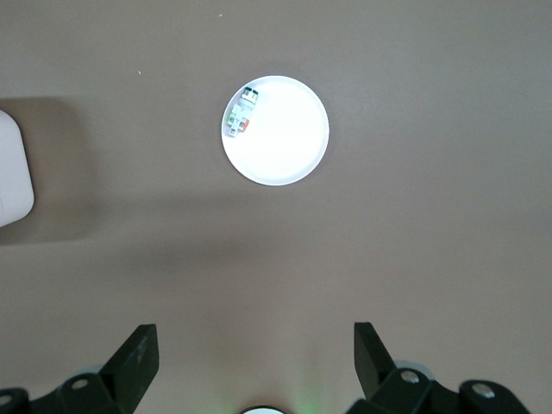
the surface at x=435, y=158 depth estimate: 59.9 cm
sensor-to-surface at x=420, y=64 distance: 56.8 cm
camera depth of the surface at x=67, y=286: 63.7 cm
